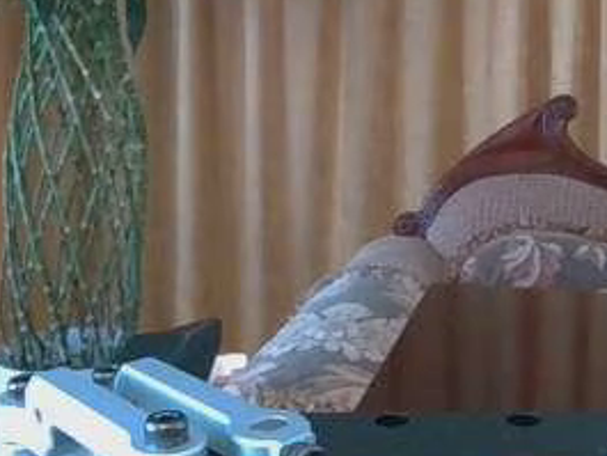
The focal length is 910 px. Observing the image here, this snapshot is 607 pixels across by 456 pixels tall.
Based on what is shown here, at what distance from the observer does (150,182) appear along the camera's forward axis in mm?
2630

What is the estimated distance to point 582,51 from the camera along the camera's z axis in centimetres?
226.6

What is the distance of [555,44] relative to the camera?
2.273 meters

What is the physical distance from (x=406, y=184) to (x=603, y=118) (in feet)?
1.829

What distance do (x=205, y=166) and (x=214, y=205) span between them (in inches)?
4.58

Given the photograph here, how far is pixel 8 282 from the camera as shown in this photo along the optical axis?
201.3 centimetres

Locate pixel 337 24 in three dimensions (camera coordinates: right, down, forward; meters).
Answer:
(0.096, -0.560, 2.435)

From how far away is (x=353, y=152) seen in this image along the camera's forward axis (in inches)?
98.49

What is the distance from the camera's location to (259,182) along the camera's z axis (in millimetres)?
2536

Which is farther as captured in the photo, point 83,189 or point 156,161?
point 156,161

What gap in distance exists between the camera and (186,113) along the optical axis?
2554mm

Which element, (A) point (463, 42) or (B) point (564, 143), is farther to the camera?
(A) point (463, 42)

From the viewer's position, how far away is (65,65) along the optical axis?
1878 millimetres

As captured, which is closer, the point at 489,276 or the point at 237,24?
the point at 489,276

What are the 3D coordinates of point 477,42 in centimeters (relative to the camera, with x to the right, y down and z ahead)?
(46.5, -49.6, 234.4)

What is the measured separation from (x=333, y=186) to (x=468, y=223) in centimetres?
80.6

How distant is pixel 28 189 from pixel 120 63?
33.4cm

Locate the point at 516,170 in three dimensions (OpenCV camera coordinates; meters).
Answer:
(0.438, -0.118, 1.820)

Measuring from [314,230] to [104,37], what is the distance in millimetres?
894

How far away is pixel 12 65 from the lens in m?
2.648

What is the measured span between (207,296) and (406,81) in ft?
2.755

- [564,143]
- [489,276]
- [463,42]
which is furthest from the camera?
[463,42]

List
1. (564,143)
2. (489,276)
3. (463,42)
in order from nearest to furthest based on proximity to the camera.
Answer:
(489,276) → (564,143) → (463,42)
